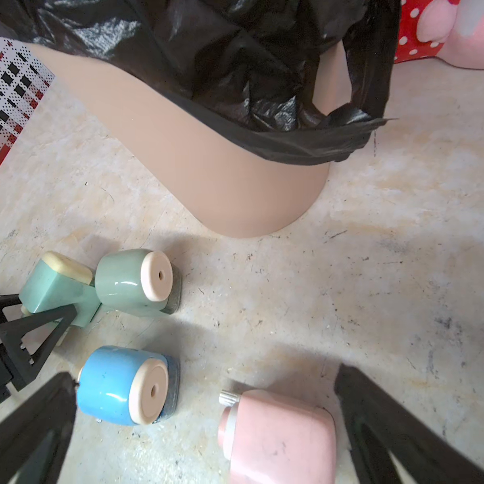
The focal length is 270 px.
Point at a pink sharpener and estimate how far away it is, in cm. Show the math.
Location: (278, 436)
Edge pixels: (217, 435), (336, 435)
Apparent size = 336 - 217 = 119 px
Actual size ≈ 8.0 cm
Depth = focal length × actual size / apparent size = 270 × 8.0 / 119 = 18.2 cm
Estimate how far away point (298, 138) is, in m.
0.145
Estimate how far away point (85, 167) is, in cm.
51.8
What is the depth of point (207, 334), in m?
0.305
